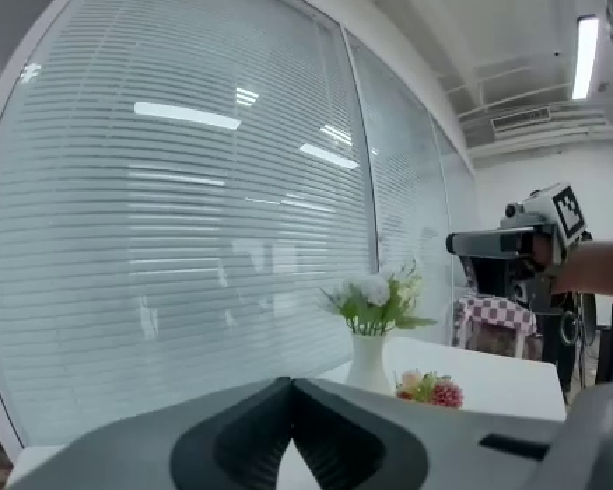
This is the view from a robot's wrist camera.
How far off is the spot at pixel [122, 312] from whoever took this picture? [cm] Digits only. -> 29.0
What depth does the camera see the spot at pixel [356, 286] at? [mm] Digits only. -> 307
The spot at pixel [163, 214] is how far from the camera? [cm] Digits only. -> 36.7
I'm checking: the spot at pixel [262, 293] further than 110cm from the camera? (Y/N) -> N
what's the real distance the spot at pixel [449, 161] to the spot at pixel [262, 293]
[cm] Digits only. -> 227.4
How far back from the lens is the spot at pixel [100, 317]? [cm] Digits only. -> 26.2
